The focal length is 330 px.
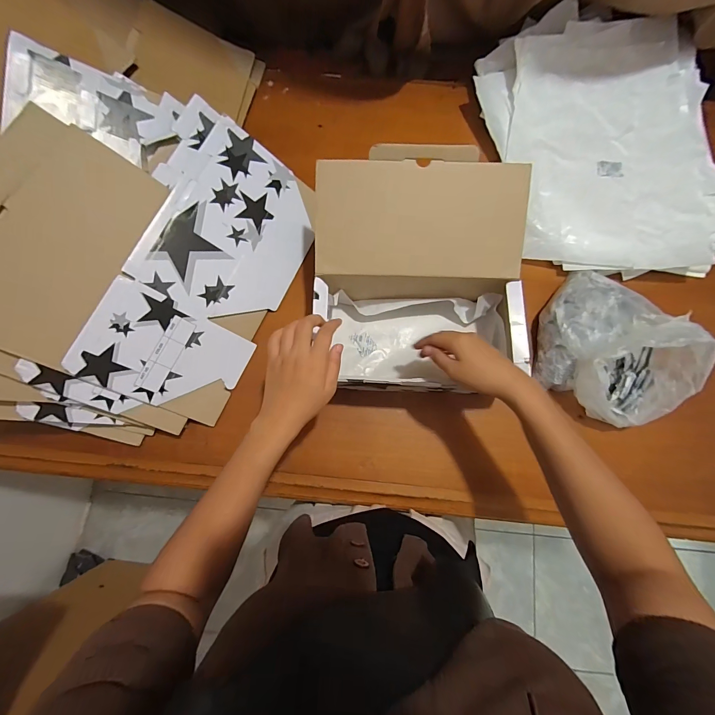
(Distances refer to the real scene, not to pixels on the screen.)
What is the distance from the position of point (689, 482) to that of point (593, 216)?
442 mm

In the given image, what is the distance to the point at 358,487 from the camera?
1.619 ft

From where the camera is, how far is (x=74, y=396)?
0.426 m

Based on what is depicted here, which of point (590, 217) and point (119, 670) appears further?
point (590, 217)

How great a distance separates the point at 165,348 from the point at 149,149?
0.271m

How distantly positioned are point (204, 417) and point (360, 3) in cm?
77.9

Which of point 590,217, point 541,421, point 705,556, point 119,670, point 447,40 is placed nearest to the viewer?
point 119,670

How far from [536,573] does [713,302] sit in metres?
0.989

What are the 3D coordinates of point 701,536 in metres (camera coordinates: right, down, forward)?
(0.498, 0.260, 0.473)

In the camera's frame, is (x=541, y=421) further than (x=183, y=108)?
No

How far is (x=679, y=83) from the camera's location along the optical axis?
0.571 m

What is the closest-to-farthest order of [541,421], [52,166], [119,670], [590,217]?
[119,670] → [541,421] → [52,166] → [590,217]

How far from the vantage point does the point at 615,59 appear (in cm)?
58.8

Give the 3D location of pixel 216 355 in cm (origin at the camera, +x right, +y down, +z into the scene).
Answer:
(-21.5, -0.4, 49.8)

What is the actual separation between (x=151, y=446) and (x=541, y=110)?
2.800 feet

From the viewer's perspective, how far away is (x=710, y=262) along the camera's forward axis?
0.513m

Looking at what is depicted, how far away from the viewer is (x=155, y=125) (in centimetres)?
44.6

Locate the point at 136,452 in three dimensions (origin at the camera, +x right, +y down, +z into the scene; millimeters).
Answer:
(-334, 143, 493)

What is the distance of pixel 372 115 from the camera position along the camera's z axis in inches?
23.81

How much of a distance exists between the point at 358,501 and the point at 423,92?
0.738 metres

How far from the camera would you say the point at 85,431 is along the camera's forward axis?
475 mm

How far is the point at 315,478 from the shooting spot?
0.490 m
